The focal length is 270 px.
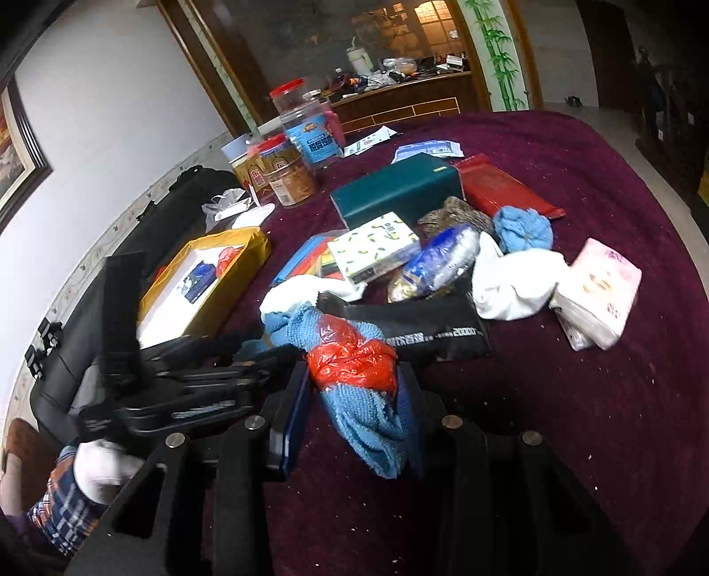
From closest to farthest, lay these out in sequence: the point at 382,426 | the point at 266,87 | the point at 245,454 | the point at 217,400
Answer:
the point at 245,454 → the point at 382,426 → the point at 217,400 → the point at 266,87

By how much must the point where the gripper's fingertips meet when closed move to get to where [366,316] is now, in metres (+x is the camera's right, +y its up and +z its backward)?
(0.008, 0.023, -0.064)

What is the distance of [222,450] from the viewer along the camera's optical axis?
0.060 meters

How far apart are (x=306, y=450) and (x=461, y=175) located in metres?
0.350

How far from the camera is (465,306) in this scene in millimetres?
181

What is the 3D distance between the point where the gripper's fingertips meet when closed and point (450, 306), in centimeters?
9.0

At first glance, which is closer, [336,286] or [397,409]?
[397,409]

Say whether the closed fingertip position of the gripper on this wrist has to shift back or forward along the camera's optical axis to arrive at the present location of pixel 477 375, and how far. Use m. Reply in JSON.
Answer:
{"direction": "forward", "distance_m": 0.039}

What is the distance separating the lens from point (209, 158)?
1524 mm

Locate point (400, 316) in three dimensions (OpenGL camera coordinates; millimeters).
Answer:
(32, -13, -184)

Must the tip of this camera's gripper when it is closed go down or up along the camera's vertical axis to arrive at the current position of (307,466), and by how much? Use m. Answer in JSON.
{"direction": "down", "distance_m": 0.084}

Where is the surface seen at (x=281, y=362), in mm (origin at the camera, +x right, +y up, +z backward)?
(-52, -46, -185)

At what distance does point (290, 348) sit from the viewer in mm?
197

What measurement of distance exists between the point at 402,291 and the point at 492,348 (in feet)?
0.271

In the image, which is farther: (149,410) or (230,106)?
(230,106)

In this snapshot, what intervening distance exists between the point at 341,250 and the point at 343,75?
1324mm

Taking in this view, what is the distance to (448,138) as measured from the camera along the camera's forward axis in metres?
0.466

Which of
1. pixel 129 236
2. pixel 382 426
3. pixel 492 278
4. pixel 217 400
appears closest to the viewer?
pixel 382 426

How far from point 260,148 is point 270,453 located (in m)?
0.497

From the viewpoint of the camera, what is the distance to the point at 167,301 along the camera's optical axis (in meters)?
0.426

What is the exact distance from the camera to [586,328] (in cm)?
12.5

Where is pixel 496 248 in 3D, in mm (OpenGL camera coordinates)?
(105, 36, -179)

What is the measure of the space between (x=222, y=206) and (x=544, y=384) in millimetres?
1301

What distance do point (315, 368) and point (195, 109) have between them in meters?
2.051

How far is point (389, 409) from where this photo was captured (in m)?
0.104

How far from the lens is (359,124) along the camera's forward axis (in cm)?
113.0

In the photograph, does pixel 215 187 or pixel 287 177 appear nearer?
pixel 287 177
